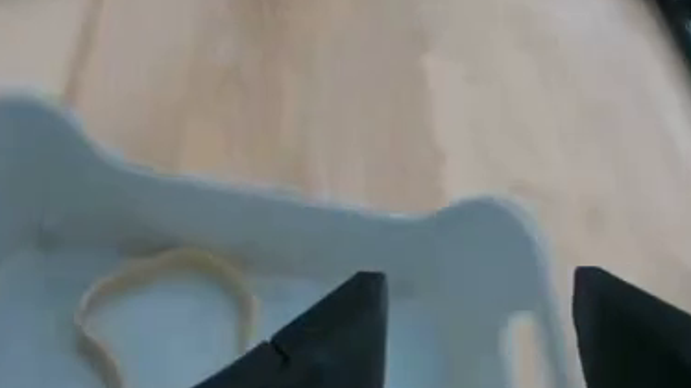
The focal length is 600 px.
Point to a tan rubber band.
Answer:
(106, 305)

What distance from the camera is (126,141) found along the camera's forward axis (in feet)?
0.910

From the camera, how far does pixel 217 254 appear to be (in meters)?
0.243

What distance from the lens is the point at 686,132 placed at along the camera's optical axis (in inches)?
18.53

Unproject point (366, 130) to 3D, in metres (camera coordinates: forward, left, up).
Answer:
(0.336, -0.013, 0.036)

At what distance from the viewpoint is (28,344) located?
21.7cm

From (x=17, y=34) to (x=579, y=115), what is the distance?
1.135 feet

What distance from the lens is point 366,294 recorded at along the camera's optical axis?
0.092 m

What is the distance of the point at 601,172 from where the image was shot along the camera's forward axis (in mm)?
396

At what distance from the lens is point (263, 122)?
0.312 metres

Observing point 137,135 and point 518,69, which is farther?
point 518,69

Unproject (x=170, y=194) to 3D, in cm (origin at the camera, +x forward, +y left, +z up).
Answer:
(21.3, 5.9, 0.0)

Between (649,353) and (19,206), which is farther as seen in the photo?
(19,206)

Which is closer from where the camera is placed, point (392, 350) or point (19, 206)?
point (19, 206)

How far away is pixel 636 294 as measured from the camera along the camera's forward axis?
8.3 centimetres

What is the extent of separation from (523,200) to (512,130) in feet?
0.184

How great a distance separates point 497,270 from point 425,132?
0.449 ft

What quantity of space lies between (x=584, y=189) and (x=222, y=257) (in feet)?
0.812
